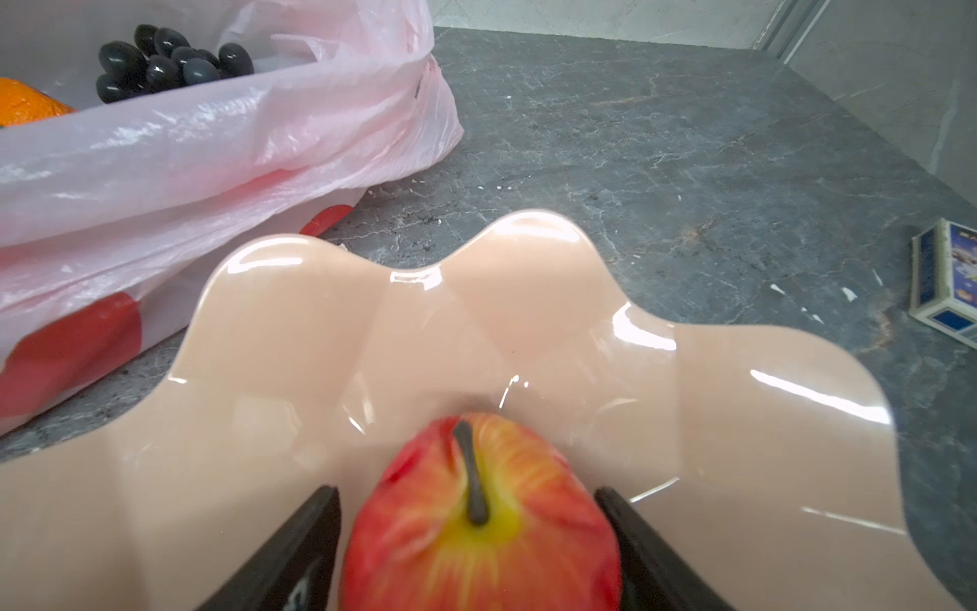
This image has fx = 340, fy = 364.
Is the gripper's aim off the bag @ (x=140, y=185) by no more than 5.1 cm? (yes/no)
no
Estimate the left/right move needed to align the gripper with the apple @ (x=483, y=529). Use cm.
right 0.4 cm
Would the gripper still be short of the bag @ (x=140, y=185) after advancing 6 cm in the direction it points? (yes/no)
no
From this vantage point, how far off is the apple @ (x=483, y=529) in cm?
6.5 cm
